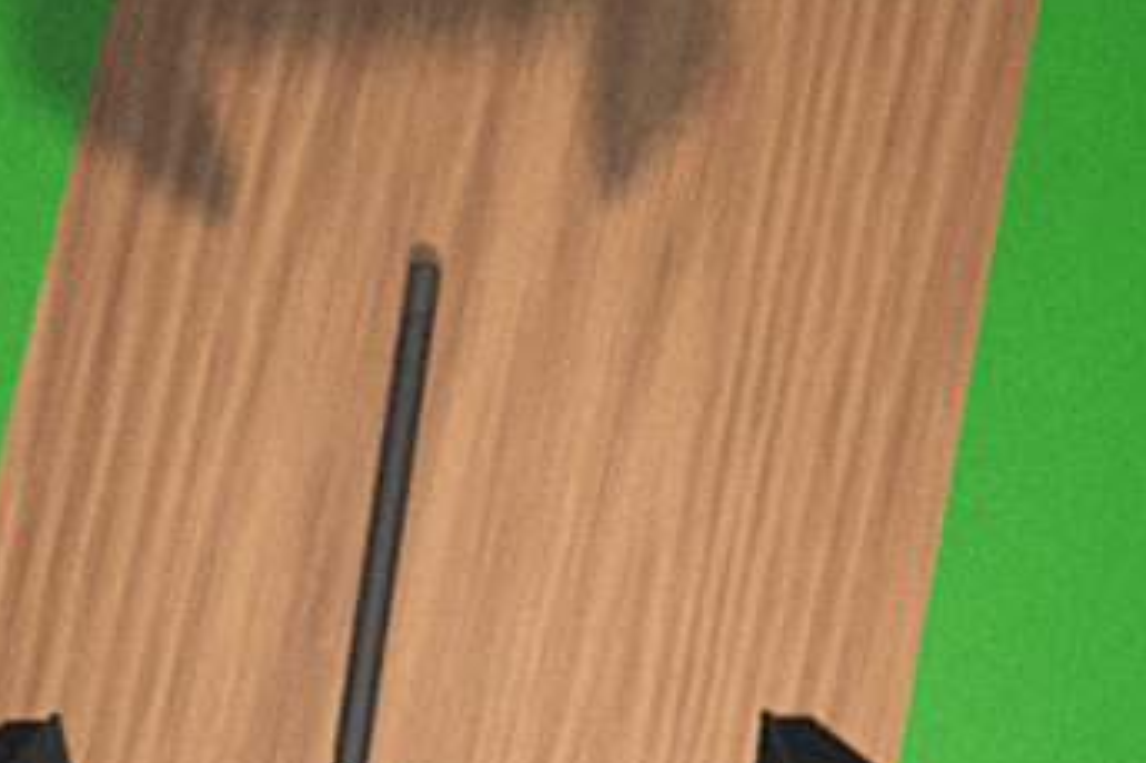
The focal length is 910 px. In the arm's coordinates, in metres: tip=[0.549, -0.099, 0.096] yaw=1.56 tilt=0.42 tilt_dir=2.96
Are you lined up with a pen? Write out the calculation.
Pen: at (384, 534)
Where the gripper would land: (433, 634)
Offset right in the image: about -0.011 m
Offset up in the image: about 0.024 m
Image right, in the arm's axes = (cos(yaw), sin(yaw)) = (cos(1.56), sin(1.56)) = (0.011, 1.000)
Image up, in the arm's axes = (-sin(yaw), cos(yaw)) = (-1.000, 0.011)
Move = offset right * image right + offset up * image up = -0.011 * (0.011, 1.000) + 0.024 * (-1.000, 0.011) = (-0.024, -0.011) m
Target = tip + move = (0.549, -0.099) + (-0.024, -0.011) = (0.525, -0.110) m
Length of the move = sqrt((-0.024)^2 + (-0.011)^2) = 0.026 m
Lined up (within 0.02 m)? 0.026 >= 0.02, so no
